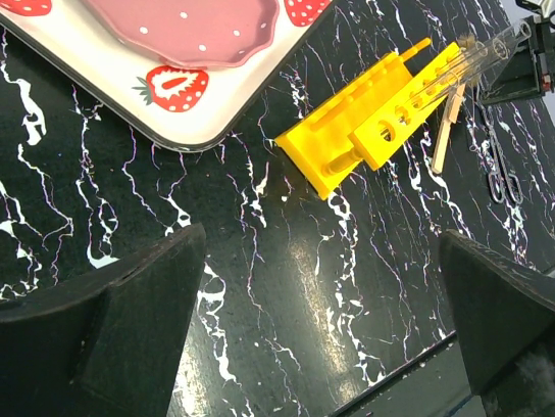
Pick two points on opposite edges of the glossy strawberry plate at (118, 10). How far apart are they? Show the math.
Physical size ≈ 24.6 cm
Edges: (28, 42), (301, 42)
Size in the image = 301 - 28 = 273 px
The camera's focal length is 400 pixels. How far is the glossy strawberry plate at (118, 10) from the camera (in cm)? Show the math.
Distance from the camera = focal length · physical size / size in the image = 400 · 24.6 / 273 = 36.0 cm
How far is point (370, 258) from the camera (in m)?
0.424
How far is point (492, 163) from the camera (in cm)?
60.7
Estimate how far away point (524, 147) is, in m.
0.678
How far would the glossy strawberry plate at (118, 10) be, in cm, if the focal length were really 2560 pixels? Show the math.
Distance from the camera = focal length · physical size / size in the image = 2560 · 24.6 / 273 = 230.7 cm
